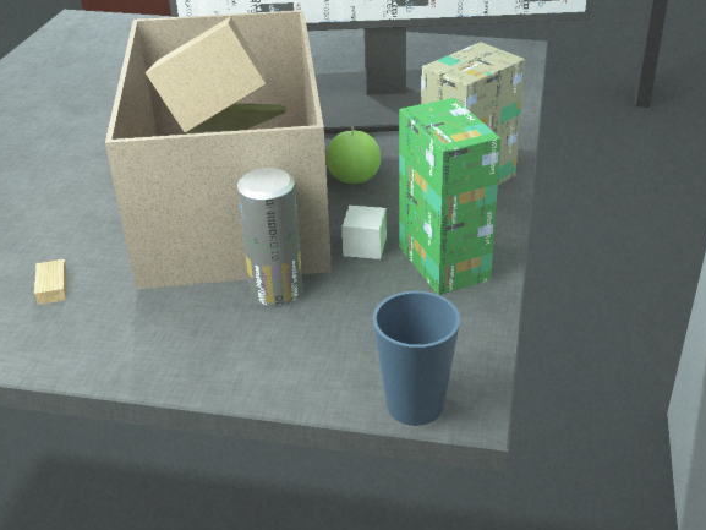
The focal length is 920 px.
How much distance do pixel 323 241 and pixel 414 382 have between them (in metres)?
0.241

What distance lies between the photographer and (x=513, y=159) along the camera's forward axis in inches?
42.96

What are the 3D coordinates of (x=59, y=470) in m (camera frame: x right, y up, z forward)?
(-0.560, -0.392, 1.795)

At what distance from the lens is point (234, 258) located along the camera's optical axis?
943mm

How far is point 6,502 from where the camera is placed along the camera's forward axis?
5.704 feet

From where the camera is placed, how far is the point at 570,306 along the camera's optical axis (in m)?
2.138

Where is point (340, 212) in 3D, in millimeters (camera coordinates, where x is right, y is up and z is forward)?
(-14, 60, 1057)

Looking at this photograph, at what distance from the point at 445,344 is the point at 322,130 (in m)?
0.256

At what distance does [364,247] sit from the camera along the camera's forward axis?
0.974 m

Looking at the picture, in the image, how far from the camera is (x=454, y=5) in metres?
1.194

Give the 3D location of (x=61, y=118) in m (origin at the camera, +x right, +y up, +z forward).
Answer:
(-0.393, 0.199, 1.262)

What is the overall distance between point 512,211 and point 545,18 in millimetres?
321

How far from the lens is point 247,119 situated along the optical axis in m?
1.019

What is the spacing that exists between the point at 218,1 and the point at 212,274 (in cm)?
41.0

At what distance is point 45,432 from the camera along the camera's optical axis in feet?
6.156

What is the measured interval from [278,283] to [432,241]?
156mm

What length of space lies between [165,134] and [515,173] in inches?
17.47

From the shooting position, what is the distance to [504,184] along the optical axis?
1096 millimetres
